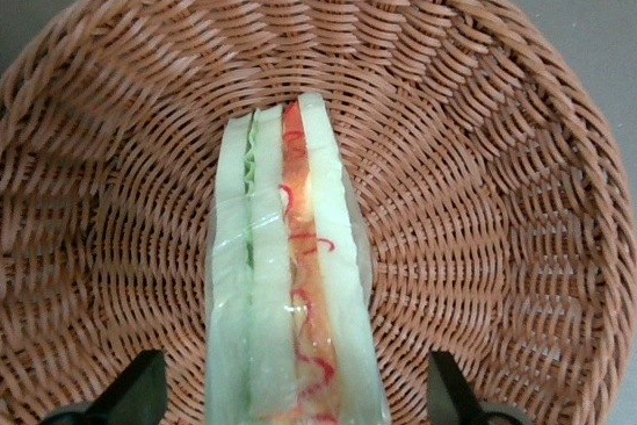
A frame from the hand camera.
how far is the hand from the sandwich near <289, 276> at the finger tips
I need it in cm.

Estimated at 3.8 cm.

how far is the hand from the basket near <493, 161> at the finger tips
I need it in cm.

Estimated at 13.7 cm.

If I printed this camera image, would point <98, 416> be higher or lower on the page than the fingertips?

In the camera image, point <98, 416> appears lower than the fingertips.

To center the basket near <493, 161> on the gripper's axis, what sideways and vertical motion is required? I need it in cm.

It's 9.3 cm right and 6.7 cm up.

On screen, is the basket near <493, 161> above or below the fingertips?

The basket near <493, 161> appears above the fingertips in the photo.

